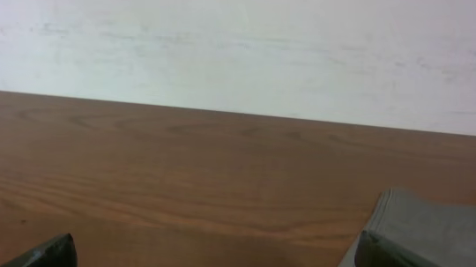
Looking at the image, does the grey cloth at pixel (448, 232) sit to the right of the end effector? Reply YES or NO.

YES

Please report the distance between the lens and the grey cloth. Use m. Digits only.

0.341

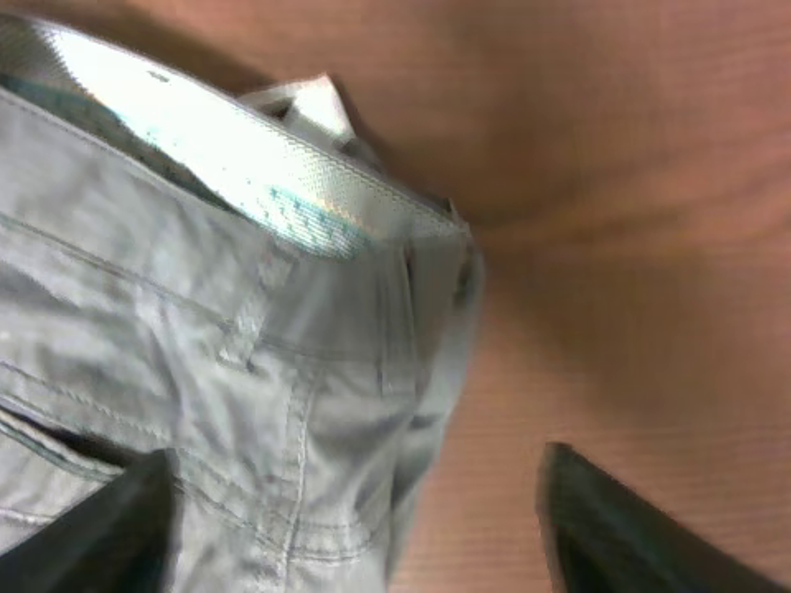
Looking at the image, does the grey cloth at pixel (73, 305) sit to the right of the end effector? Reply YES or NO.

NO

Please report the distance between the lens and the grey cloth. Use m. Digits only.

0.216

